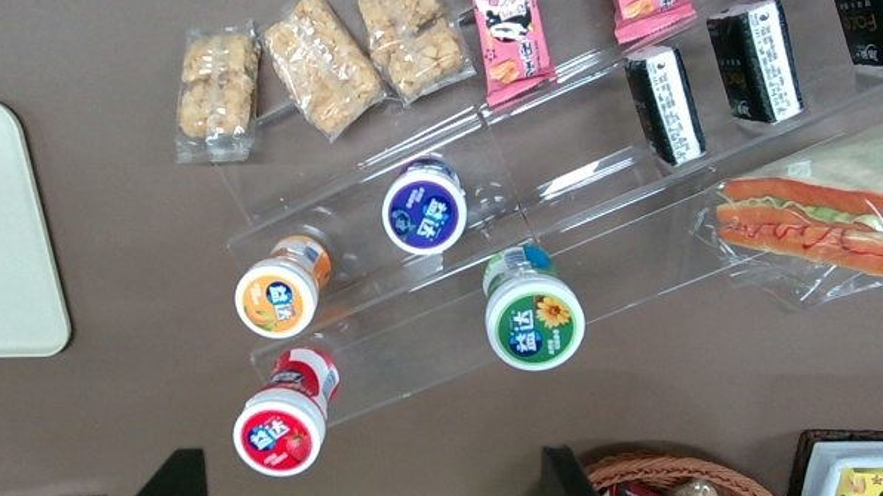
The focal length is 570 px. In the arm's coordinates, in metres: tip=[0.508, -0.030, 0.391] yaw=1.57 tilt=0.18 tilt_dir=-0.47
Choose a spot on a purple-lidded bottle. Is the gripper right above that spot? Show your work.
Purple-lidded bottle: pixel (424, 210)
Going straight down, the gripper lands at: (429, 239)
Gap right in the image ~ -0.003 m
Gap up in the image ~ 0.019 m
Image right, in the arm's axes = (cos(yaw), sin(yaw)) = (cos(1.57), sin(1.57)) = (0.001, 1.000)
Image up, in the arm's axes = (-sin(yaw), cos(yaw)) = (-1.000, 0.001)
Move = gap right * image right + gap up * image up = -0.003 * (0.001, 1.000) + 0.019 * (-1.000, 0.001) = (-0.019, -0.003) m
New position = tip + move = (0.508, -0.030) + (-0.019, -0.003) = (0.489, -0.033) m
Length of the move = sqrt((-0.019)**2 + (-0.003)**2) = 0.019 m
Lined up (within 0.02 m)? 0.019 < 0.02, so yes
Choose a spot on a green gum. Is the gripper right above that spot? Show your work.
Green gum: pixel (535, 320)
Going straight down, the gripper lands at: (429, 239)
Gap right in the image ~ 0.062 m
Gap up in the image ~ -0.032 m
Image right, in the arm's axes = (cos(yaw), sin(yaw)) = (cos(1.57), sin(1.57)) = (0.001, 1.000)
Image up, in the arm's axes = (-sin(yaw), cos(yaw)) = (-1.000, 0.001)
Move = gap right * image right + gap up * image up = 0.062 * (0.001, 1.000) + (-0.032) * (-1.000, 0.001) = (0.032, 0.062) m
New position = tip + move = (0.508, -0.030) + (0.032, 0.062) = (0.540, 0.032) m
Length of the move = sqrt(0.032**2 + 0.062**2) = 0.070 m
Lined up (within 0.02 m)? 0.070 >= 0.02, so no
